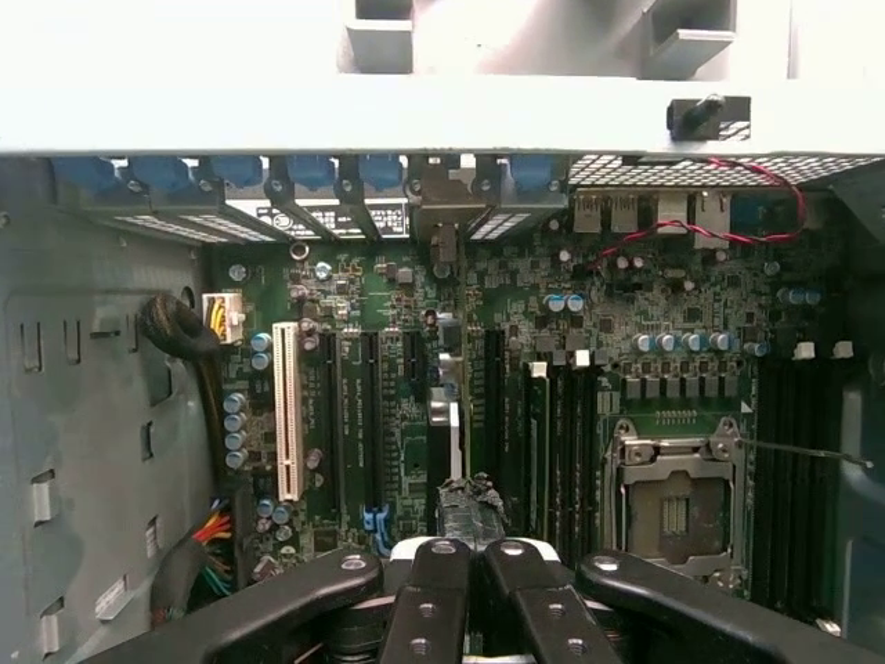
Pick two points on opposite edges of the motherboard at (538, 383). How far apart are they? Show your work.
True size ≈ 27.5 cm
Edge pixels: (224, 365), (758, 397)
Size in the image = √((758 - 224)² + (397 - 365)²) = 535 px
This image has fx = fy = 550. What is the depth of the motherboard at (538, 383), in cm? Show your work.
Distance = focal length · true size / size in the image = 550 · 27.5 / 535 = 28.3 cm
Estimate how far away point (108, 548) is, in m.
0.184
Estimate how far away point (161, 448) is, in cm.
22.3
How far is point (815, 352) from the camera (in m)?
0.271
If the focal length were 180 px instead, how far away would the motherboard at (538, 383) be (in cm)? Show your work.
Distance = focal length · true size / size in the image = 180 · 27.5 / 535 = 9.3 cm
